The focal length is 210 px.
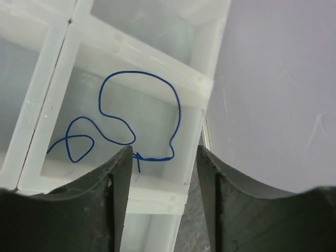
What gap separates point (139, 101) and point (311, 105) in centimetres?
19.8

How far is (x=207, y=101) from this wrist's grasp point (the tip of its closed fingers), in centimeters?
10.0

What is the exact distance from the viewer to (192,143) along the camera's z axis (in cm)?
25.5

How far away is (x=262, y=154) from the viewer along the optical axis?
0.293 m

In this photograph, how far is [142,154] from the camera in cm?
26.2

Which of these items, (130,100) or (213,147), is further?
(213,147)

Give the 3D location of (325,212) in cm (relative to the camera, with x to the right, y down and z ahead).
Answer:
(2.8, 1.5, 3.6)

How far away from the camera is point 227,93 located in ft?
1.054

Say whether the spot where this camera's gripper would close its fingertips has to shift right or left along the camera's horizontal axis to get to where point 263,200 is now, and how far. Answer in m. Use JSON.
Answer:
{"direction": "right", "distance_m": 0.026}

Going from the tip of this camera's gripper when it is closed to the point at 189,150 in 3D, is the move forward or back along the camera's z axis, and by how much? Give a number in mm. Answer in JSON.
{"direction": "forward", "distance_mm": 103}

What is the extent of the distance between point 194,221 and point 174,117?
165 mm

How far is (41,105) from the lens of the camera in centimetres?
13.7

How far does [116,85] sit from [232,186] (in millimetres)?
194

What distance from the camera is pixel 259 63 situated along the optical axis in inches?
10.57

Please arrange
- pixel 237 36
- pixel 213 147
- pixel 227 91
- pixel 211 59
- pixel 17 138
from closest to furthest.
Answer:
pixel 17 138
pixel 211 59
pixel 237 36
pixel 227 91
pixel 213 147

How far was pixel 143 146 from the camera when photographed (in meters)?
0.262

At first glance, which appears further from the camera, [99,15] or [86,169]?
[99,15]

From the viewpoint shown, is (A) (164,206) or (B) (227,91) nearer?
(A) (164,206)

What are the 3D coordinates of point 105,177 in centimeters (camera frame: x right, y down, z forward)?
(-2.8, 2.3, 9.2)

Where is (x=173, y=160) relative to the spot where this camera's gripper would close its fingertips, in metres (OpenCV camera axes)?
(0.011, 0.025, 0.112)

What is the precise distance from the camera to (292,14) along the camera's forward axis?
22.4cm

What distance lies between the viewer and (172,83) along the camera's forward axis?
0.199m

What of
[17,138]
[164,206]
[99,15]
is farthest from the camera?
[99,15]

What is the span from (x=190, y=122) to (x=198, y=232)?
18.2 cm

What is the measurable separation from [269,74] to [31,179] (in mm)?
273

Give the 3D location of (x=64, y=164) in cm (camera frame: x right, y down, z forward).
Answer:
(-10.3, 3.8, 20.5)

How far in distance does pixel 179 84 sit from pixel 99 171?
0.127m
